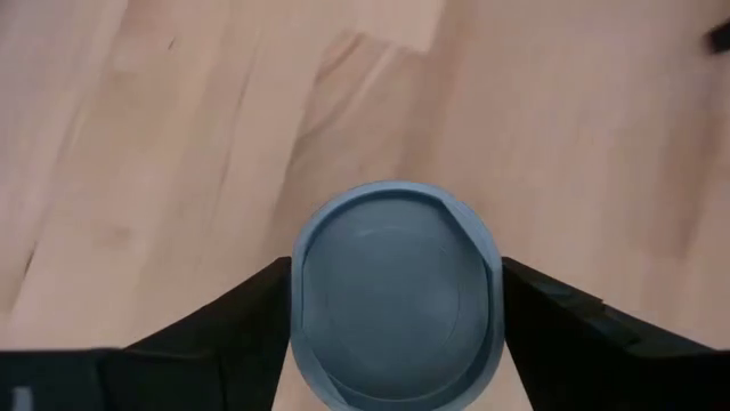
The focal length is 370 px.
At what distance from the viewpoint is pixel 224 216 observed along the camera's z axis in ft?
0.522

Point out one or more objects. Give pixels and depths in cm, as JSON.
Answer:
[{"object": "teal can", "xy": [397, 293], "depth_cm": 10.3}]

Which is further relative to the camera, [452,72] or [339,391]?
[452,72]

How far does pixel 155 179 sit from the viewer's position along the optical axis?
15.9cm

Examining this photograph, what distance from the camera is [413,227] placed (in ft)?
0.347

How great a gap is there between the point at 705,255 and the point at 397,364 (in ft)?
0.529

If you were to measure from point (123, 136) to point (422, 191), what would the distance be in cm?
13.6

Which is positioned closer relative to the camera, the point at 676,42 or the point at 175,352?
the point at 175,352

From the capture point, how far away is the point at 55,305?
6.06 inches

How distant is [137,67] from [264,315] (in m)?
0.144

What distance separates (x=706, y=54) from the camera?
174mm

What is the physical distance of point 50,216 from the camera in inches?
6.16

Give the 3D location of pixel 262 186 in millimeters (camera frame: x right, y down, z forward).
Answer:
(-43, -9, 161)

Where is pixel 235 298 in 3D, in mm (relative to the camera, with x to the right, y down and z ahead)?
(-26, 19, 77)

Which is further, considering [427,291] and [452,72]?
[452,72]

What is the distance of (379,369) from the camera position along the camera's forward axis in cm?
10.0

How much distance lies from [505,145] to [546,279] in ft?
0.300

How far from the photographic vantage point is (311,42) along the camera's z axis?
16.7cm
